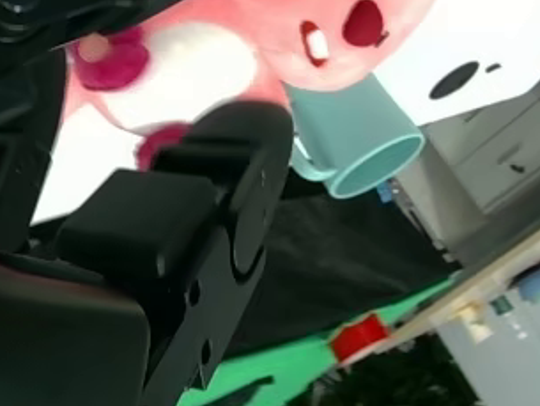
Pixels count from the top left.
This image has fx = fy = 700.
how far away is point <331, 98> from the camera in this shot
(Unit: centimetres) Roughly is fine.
Roughly 50 centimetres from the viewpoint.
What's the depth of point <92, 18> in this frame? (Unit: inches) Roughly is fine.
The camera is 3 inches from point <92, 18>.
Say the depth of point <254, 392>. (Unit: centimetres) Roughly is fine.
The depth is 119 centimetres.
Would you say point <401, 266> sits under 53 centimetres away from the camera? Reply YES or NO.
NO.
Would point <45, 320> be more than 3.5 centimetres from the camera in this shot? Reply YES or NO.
YES.
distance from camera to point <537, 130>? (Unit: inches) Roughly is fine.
The camera is 76 inches from point <537, 130>.
